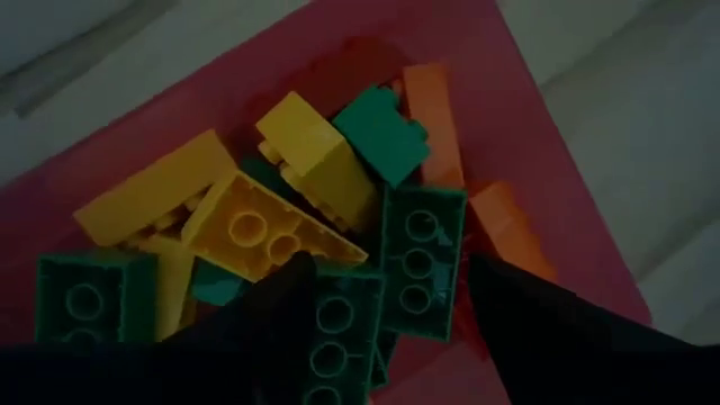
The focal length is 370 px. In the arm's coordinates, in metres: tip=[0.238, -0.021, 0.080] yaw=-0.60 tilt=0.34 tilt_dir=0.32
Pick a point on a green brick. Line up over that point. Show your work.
Green brick: at (423, 212)
Spot straight below the gripper: (372, 249)
Gap right in the picture: about 0.019 m
Gap up in the picture: about 0.014 m
Picture right, in the arm's axes = (cos(yaw), sin(yaw)) = (cos(-0.60), sin(-0.60)) = (0.825, -0.565)
Picture up, in the arm's axes = (-sin(yaw), cos(yaw)) = (0.565, 0.825)
Move = gap right * picture right + gap up * picture up = 0.019 * (0.825, -0.565) + 0.014 * (0.565, 0.825) = (0.024, 0.001) m
Target = tip + move = (0.238, -0.021) + (0.024, 0.001) = (0.262, -0.020) m
Length of the move = sqrt(0.024^2 + 0.001^2) = 0.024 m
Already lined up (within 0.02 m)? 0.024 >= 0.02, so no
